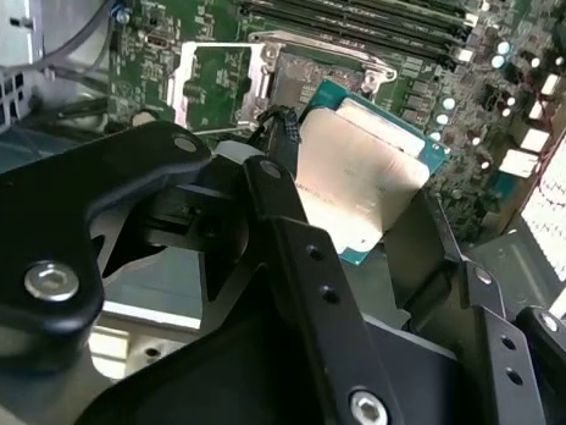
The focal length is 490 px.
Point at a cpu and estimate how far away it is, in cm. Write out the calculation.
Location: (360, 176)
Edges: (301, 139), (403, 209)
Apparent size = sqrt((403 - 301)**2 + (209 - 139)**2) = 124 px
Physical size ~ 4.0 cm
Depth = focal length * physical size / apparent size = 490 * 4.0 / 124 = 15.8 cm
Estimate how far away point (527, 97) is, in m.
0.34
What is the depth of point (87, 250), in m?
0.07
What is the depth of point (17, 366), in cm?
6.1
